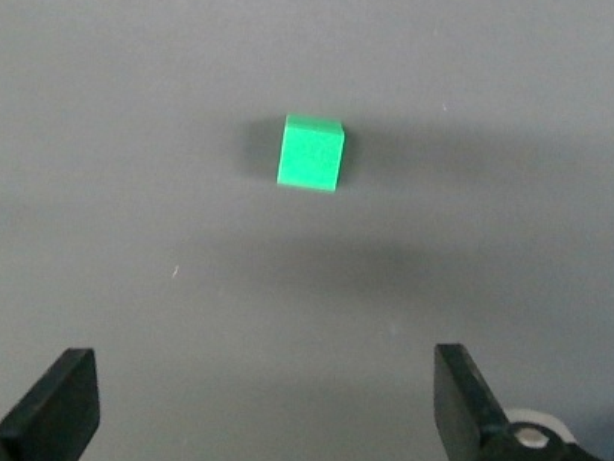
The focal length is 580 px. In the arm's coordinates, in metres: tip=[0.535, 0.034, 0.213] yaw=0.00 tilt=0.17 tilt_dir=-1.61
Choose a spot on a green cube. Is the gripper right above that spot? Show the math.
Green cube: pixel (312, 154)
Spot straight below the gripper: (290, 177)
Offset right in the image ≈ 0.015 m
Offset up in the image ≈ 0.022 m
Image right, in the arm's axes = (cos(yaw), sin(yaw)) = (cos(0.00), sin(0.00)) = (1.000, 0.000)
Image up, in the arm's axes = (-sin(yaw), cos(yaw)) = (0.000, 1.000)
Move = offset right · image right + offset up · image up = 0.015 · (1.000, 0.000) + 0.022 · (0.000, 1.000) = (0.015, 0.022) m
Goal = tip + move = (0.535, 0.034) + (0.015, 0.022) = (0.550, 0.056) m
Length of the move = √(0.015² + 0.022²) = 0.027 m
Lined up (within 0.02 m)? 0.027 ≥ 0.02, so no
